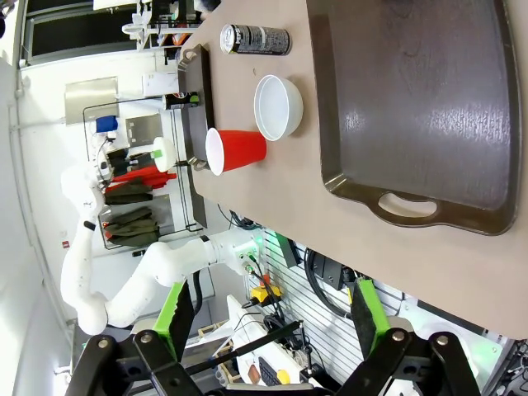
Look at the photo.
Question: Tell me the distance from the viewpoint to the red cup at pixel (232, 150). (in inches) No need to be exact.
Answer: ~22in.

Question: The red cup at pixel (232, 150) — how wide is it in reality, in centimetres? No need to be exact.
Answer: ~8cm.

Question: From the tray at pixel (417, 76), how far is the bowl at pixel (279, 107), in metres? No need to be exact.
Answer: ~0.29m.

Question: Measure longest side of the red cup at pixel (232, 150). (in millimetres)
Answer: ~130mm.

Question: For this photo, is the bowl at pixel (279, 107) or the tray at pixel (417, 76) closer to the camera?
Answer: The tray.

